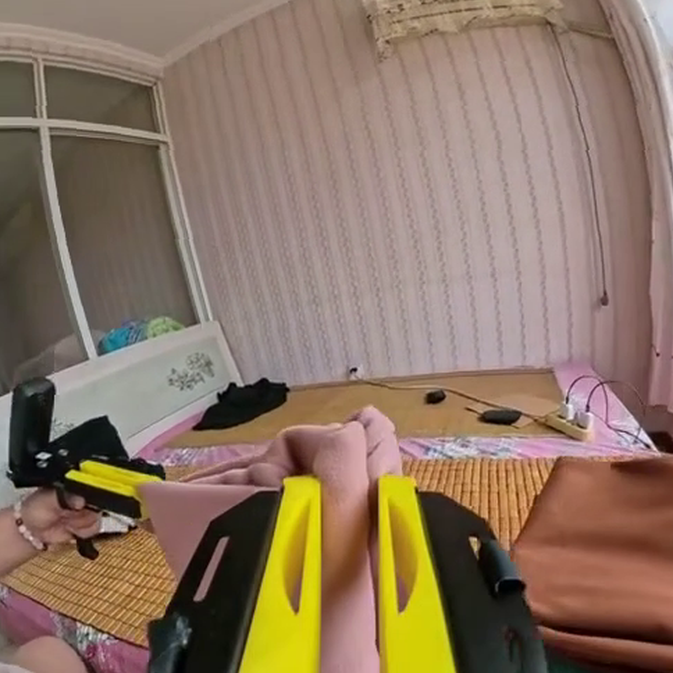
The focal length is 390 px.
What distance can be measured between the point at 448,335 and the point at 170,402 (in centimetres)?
156.7

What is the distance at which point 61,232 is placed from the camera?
5.610 ft

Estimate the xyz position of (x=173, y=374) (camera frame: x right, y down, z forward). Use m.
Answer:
(-0.923, 0.173, 2.122)

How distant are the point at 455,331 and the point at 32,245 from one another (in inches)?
86.69

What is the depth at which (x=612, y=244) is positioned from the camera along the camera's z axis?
69.31 inches

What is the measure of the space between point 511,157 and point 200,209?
6.011 feet

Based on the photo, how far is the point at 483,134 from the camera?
191.7 centimetres

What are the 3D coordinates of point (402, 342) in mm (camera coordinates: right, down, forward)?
(372, 26, 2234)

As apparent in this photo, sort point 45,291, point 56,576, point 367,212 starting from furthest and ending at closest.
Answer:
point 367,212
point 45,291
point 56,576

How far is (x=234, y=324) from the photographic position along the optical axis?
2.590 meters

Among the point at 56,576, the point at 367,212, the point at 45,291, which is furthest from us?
the point at 367,212

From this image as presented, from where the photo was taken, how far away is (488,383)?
69.65 inches

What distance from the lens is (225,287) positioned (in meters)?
2.561

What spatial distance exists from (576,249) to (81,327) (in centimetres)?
248.8

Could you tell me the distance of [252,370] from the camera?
260.2 cm

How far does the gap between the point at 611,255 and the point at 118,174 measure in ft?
8.928

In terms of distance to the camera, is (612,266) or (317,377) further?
(317,377)

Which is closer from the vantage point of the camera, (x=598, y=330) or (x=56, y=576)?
(x=56, y=576)

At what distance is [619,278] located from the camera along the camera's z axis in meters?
1.767

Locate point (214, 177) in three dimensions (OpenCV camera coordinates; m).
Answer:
(-0.750, -1.049, 2.431)

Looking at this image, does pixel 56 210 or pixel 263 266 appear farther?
pixel 263 266

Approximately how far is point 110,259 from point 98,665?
2.060 meters

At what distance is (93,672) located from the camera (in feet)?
1.772
